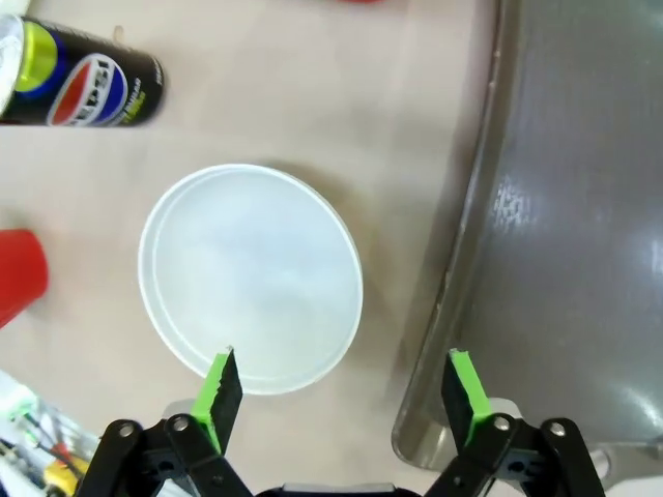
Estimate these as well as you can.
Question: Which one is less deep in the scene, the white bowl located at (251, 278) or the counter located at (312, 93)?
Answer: the counter

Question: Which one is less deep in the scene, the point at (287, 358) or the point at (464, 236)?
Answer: the point at (464, 236)

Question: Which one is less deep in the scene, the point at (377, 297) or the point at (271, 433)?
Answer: the point at (377, 297)

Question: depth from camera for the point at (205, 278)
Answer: about 22.5 cm

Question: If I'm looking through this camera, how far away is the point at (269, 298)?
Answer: about 22.1 cm

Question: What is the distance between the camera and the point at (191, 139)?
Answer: about 20.4 cm

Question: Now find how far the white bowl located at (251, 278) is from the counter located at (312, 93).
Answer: about 11.1 cm

